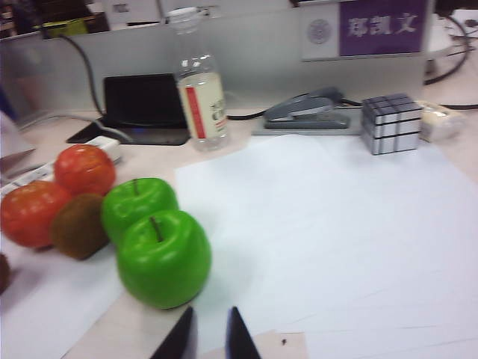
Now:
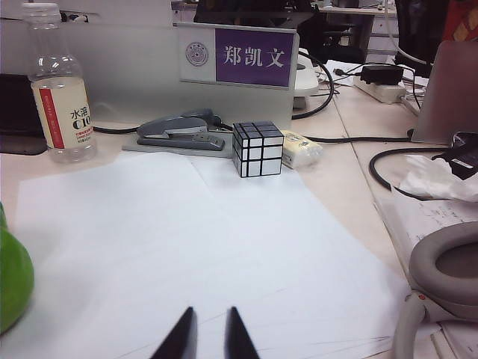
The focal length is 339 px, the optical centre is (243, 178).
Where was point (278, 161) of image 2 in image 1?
[415, 136]
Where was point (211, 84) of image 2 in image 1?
[334, 61]
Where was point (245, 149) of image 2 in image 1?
[379, 126]
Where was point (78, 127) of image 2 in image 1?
[216, 118]
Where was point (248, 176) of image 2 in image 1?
[381, 153]
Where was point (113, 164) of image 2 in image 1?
[247, 148]
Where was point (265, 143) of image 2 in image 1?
[401, 118]
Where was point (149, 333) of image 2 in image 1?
[312, 303]
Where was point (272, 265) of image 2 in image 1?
[424, 245]
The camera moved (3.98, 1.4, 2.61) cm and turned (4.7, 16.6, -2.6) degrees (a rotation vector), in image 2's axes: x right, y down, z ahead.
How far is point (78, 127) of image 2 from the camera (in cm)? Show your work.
In image 1: (216, 118)
Lens distortion: small
Without the rotation = (216, 118) rotated by (-4.7, -16.6, 2.6) degrees = (115, 140)
Shift in x = 115 - 78 = 37 px
Pixels from centre = 115 - 243 = -128 px
Depth = (focal length · move right - pixels from centre · move ahead) / shift = (339 · 3.98 - (-128) · 2.61) / 37 = (1349.22 - (-334.08)) / 37 = 1683.3 / 37 = 45.5 cm
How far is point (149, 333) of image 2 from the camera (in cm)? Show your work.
In image 1: (312, 303)
Lens distortion: small
Without the rotation = (312, 303) rotated by (-4.7, -16.6, 2.6) degrees = (207, 335)
Shift in x = 207 - 149 = 58 px
Pixels from centre = 207 - 243 = -36 px
Depth = (focal length · move right - pixels from centre · move ahead) / shift = (339 · 3.98 - (-36) · 2.61) / 58 = (1349.22 - (-93.96)) / 58 = 1443.18 / 58 = 24.9 cm
